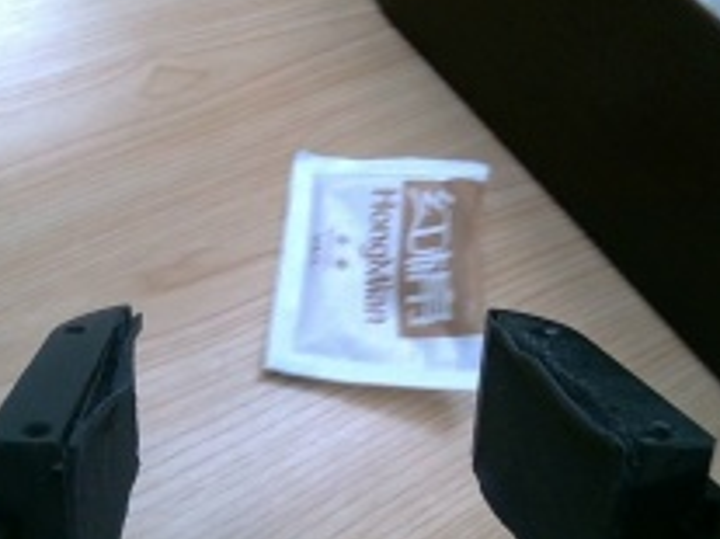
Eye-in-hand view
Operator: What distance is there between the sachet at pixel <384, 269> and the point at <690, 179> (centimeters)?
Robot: Roughly 7.3 centimeters.
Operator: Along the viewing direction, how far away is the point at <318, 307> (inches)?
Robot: Roughly 6.9 inches.
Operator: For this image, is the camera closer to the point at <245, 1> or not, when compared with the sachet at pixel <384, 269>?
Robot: No.
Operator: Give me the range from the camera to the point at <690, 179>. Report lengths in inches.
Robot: Roughly 7.5 inches.
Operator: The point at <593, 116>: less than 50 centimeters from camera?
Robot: Yes.
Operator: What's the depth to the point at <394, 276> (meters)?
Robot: Roughly 0.181 meters.
